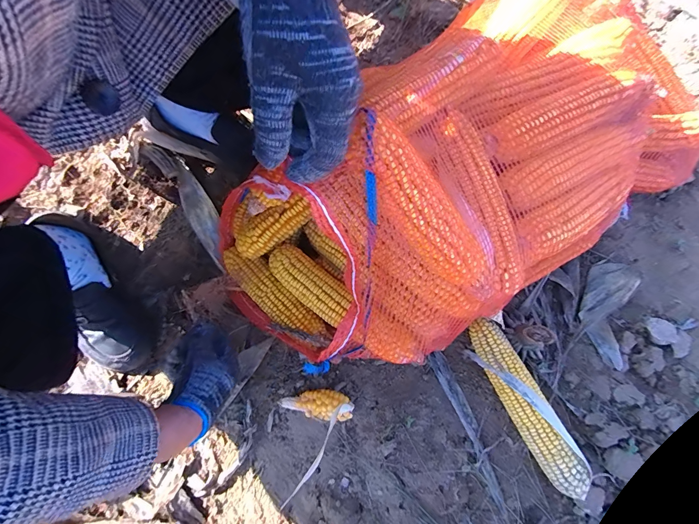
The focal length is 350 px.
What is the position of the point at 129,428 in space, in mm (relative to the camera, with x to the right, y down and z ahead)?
(-183, 139, 289)

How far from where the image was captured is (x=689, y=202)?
1.916 feet

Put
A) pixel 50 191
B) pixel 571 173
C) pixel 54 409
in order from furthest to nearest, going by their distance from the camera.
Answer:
pixel 50 191 > pixel 571 173 > pixel 54 409

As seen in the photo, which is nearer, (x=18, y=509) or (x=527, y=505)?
(x=18, y=509)

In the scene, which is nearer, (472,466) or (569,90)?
(569,90)

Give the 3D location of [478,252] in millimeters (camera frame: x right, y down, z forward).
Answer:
(123, -9, 332)

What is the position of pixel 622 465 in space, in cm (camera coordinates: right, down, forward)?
(36.3, 27.1, 46.4)

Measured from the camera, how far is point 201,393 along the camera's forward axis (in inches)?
14.21

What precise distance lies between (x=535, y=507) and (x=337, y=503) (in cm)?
26.2

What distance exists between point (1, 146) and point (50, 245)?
0.310 metres

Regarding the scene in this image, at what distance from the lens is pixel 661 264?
550 mm

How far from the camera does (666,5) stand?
692 mm

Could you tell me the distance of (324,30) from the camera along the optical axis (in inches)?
8.17

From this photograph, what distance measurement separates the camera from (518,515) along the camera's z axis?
456 millimetres

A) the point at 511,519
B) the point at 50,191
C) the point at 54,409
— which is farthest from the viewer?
the point at 50,191

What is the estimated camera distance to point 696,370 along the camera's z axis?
1.687 ft

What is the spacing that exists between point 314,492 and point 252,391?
15.7cm

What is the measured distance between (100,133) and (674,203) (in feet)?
2.665

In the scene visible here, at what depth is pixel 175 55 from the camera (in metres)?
0.325

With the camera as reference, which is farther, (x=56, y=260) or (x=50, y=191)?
(x=50, y=191)

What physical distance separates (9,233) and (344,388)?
44.2cm

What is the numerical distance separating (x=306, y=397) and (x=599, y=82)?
0.520 m

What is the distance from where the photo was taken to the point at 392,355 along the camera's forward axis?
0.403 m
